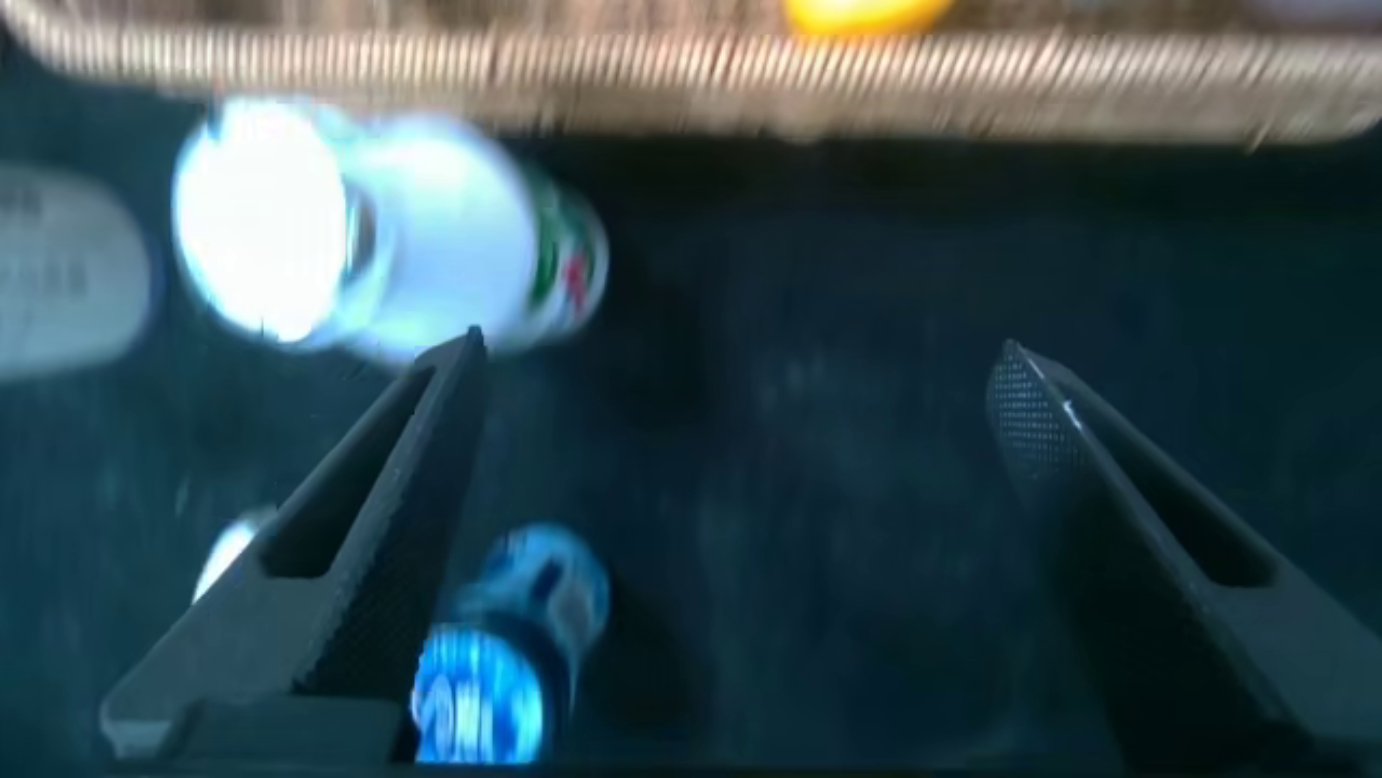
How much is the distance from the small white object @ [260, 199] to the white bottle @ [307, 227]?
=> 0.010m.
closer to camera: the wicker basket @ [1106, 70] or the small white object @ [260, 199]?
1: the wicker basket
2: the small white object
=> 2
